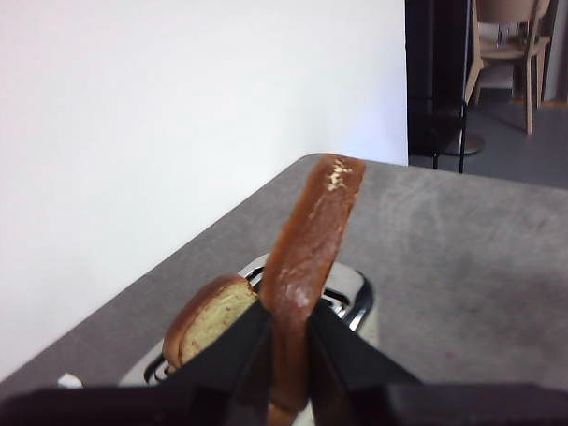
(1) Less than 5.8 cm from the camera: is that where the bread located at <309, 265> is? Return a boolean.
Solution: false
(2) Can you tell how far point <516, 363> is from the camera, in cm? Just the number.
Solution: 51.9
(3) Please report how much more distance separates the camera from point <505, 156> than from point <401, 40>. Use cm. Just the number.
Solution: 113.6
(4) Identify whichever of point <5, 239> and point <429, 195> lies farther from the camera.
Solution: point <429, 195>
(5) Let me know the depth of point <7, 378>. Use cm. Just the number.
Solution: 63.8
